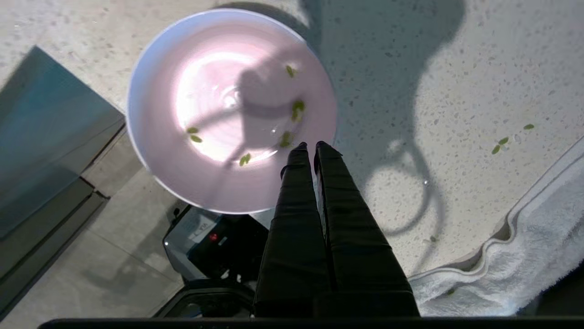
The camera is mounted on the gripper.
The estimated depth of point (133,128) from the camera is 16 centimetres.
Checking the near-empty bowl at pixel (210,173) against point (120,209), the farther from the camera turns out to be point (120,209).
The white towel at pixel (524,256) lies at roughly 27 centimetres from the camera.
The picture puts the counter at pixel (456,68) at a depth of 21 centimetres.
